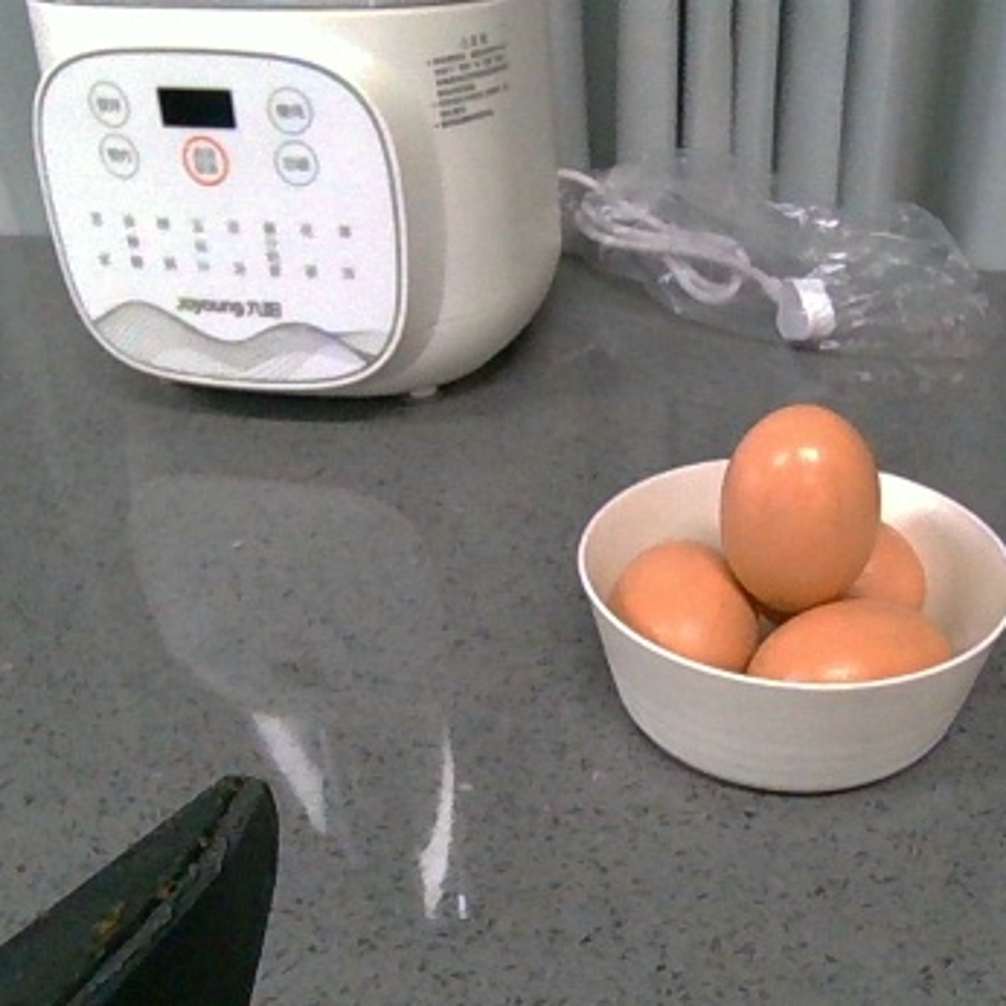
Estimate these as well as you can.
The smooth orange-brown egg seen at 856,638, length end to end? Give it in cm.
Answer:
4.8cm.
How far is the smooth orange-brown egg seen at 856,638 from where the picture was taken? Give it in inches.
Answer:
11.4in.
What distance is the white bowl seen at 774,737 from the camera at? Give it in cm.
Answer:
28.2cm.
